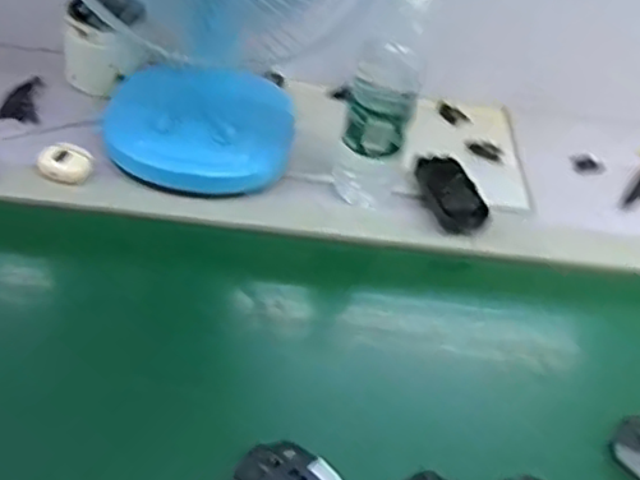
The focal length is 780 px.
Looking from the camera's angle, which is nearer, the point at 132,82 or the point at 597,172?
the point at 132,82

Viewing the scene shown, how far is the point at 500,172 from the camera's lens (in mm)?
908

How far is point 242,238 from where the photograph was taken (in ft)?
2.744

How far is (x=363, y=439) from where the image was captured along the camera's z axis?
2.849 feet

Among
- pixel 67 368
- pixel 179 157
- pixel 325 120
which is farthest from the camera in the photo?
pixel 325 120

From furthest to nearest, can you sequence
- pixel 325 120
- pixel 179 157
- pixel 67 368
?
pixel 325 120, pixel 67 368, pixel 179 157

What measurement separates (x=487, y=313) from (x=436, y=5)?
39.2cm

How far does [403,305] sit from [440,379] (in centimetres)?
8.7

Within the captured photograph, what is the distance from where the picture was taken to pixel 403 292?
0.837 meters

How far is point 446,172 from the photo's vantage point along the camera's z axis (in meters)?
0.847

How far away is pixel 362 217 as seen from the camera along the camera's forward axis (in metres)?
0.827

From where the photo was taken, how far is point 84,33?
818 mm

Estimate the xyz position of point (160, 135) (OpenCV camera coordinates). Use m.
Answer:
(-0.163, -0.106, 0.785)

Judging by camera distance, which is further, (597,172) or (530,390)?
(597,172)

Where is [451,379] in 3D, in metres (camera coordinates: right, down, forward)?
(0.135, 0.146, 0.840)

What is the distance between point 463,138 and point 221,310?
346 millimetres

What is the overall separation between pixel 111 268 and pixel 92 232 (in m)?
0.048

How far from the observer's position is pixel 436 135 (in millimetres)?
924

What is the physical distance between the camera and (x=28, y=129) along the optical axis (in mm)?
813

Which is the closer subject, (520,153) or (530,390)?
(530,390)

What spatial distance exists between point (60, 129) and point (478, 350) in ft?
1.632

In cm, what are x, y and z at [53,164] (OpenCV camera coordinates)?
(-26.6, -7.6, 75.7)

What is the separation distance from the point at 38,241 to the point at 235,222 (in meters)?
0.211
